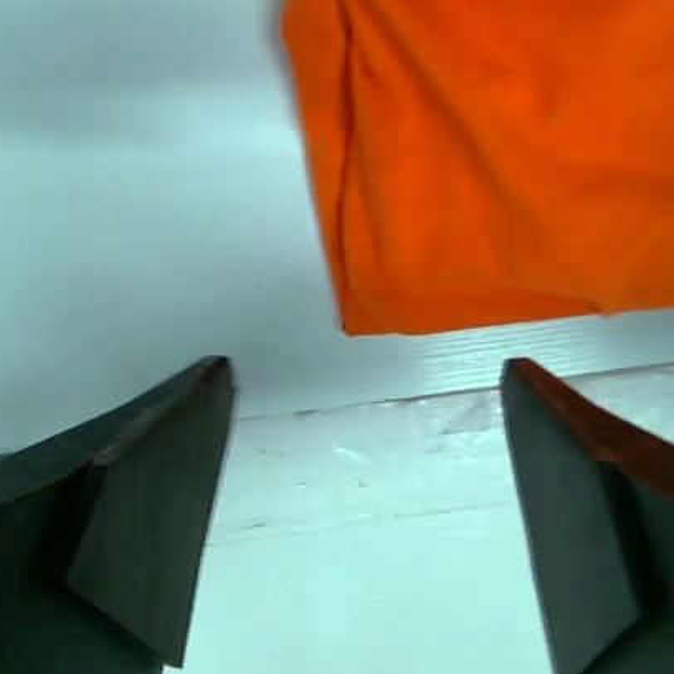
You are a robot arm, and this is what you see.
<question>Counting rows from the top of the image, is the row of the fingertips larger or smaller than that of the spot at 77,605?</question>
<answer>Smaller.</answer>
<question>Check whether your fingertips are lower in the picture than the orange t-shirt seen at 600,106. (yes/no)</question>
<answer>Yes.</answer>
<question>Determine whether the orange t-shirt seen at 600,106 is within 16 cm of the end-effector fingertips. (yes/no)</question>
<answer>Yes.</answer>
